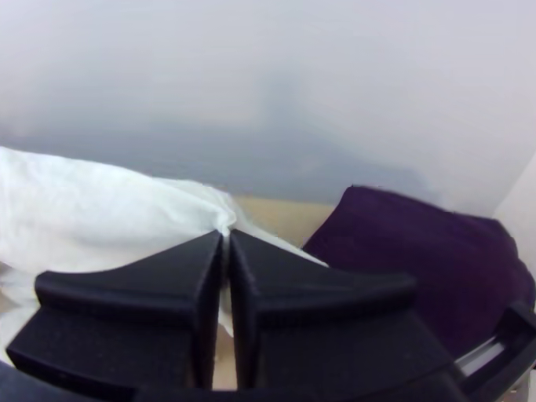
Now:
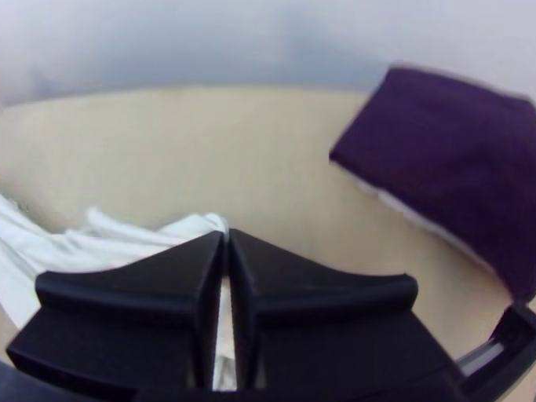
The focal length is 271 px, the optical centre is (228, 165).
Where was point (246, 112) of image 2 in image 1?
hidden
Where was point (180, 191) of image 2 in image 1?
hidden
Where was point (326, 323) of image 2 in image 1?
on the gripper
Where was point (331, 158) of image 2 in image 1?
hidden
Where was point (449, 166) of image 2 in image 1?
hidden
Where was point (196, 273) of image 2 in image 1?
on the gripper
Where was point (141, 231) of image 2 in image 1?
hidden
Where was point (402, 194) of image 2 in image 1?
hidden
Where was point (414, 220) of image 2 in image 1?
hidden
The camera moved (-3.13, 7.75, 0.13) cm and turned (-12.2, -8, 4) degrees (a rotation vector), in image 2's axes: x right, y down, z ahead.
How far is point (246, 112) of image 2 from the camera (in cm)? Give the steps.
In image 1: hidden, so can't triangulate
Estimated depth ~ 38.1 cm
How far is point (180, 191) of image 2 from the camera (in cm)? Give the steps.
In image 1: hidden, so can't triangulate
Estimated depth ~ 32.2 cm
